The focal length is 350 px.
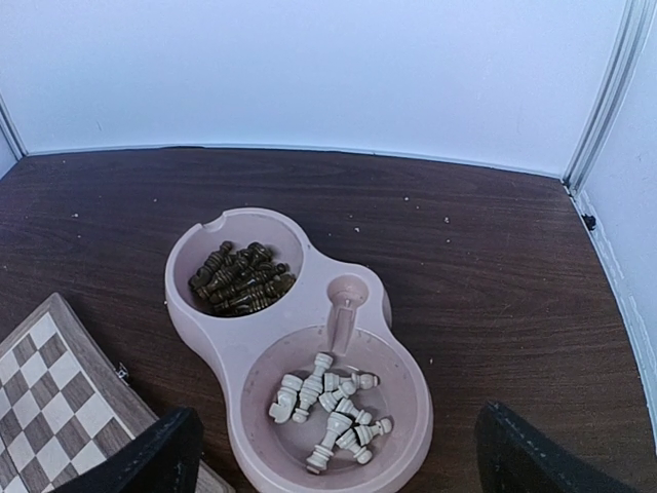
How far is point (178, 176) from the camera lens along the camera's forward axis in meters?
0.48

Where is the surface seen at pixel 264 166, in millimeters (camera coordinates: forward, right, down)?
(490, -100, -110)

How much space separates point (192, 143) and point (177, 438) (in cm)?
56.4

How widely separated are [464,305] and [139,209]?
42.6cm

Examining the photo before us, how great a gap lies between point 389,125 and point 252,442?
0.46 meters

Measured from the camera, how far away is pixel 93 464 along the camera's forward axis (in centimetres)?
19.0

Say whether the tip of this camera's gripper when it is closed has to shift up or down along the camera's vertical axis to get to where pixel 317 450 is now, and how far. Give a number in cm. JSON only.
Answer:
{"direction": "down", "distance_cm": 9.1}

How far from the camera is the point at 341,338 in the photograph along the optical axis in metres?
0.28

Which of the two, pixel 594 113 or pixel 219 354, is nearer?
pixel 219 354

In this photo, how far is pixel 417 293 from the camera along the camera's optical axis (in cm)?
34.2

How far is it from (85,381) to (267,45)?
0.46 metres

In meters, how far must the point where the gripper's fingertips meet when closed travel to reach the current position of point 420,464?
0.16

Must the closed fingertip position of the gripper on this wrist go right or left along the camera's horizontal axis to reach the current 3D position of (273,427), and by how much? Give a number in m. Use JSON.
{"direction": "left", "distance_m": 0.047}

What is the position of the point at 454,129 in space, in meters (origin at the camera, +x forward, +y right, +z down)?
(0.495, 0.186, -0.174)

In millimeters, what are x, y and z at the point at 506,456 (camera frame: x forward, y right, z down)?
(73, 46, 57)

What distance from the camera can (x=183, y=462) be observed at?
79mm

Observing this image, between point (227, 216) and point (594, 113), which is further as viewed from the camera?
point (594, 113)

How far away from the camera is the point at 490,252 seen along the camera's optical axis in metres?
0.38

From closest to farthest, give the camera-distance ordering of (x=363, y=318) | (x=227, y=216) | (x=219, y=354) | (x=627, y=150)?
(x=219, y=354) → (x=363, y=318) → (x=227, y=216) → (x=627, y=150)

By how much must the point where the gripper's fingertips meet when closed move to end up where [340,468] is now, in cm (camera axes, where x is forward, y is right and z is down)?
(12.5, 0.3, 10.9)

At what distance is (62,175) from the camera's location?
0.50m

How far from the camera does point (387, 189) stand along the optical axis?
1.496ft

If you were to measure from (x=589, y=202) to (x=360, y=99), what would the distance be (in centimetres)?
41.8

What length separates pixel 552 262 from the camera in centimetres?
36.9

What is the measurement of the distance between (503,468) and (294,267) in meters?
0.28

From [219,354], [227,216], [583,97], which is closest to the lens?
[219,354]

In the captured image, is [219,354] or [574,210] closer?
[219,354]
